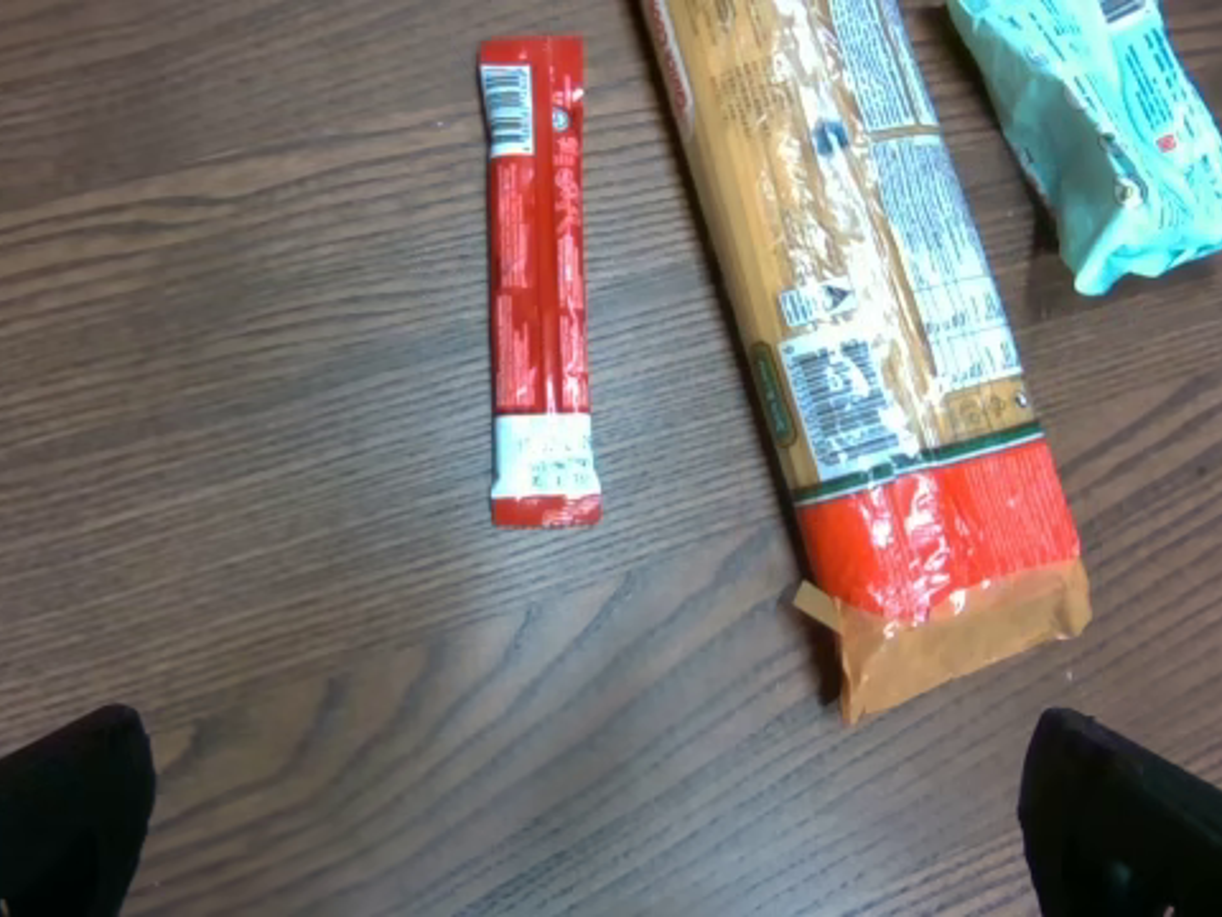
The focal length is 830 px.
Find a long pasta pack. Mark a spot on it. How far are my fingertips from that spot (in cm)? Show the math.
Where the fingertips would meet: pixel (567, 754), depth: about 9.5 cm
Long pasta pack: pixel (943, 548), depth: about 24.5 cm
Forward = object depth - fingertip depth = 24.5 - 9.5 = 15.0 cm
Right of the fingertips: about 11.0 cm
Down from the fingertips: about -0.8 cm
Straight-line distance = sqrt(forward^2 + right^2 + down^2) = sqrt(15.0^2 + 11.0^2 + (-0.8)^2) = 18.6 cm
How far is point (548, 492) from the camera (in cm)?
25.3
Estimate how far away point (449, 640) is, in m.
0.250
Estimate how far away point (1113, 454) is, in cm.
29.2
